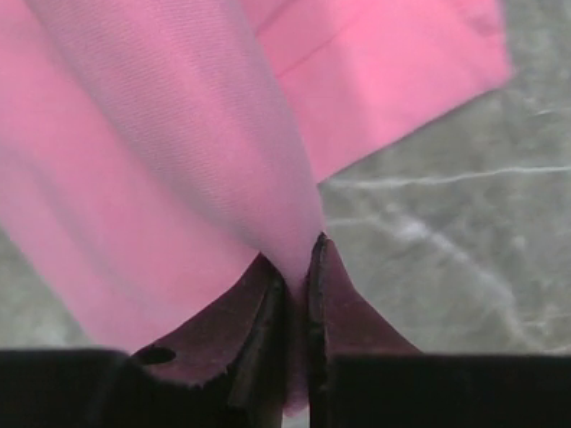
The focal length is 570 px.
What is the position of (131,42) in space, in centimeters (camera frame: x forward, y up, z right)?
(12.0, 3.6, -3.2)

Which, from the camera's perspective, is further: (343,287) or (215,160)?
(215,160)

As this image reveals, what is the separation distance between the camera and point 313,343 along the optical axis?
0.084 m

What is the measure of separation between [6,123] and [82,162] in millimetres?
34

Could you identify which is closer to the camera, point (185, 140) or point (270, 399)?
point (270, 399)

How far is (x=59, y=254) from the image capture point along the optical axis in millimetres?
236

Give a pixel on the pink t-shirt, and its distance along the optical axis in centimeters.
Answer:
(123, 82), 12.4 centimeters

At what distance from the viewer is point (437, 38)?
10.11 inches

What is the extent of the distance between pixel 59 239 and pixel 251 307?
0.157 m

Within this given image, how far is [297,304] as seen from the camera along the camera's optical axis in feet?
0.394

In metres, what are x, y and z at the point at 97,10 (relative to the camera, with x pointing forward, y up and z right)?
(0.118, 0.043, -0.039)

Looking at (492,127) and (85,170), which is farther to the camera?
(492,127)

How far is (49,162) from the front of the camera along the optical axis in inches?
8.34

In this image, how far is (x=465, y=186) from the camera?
0.292 metres

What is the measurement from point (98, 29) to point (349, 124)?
0.163 metres

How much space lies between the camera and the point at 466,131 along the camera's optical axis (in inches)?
11.08

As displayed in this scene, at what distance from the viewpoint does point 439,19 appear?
0.831 ft

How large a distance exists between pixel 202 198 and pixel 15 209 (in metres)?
0.134
